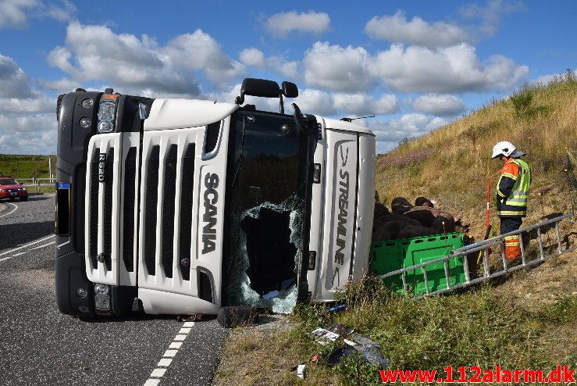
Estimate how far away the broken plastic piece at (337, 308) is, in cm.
464.5
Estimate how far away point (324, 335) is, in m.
3.98
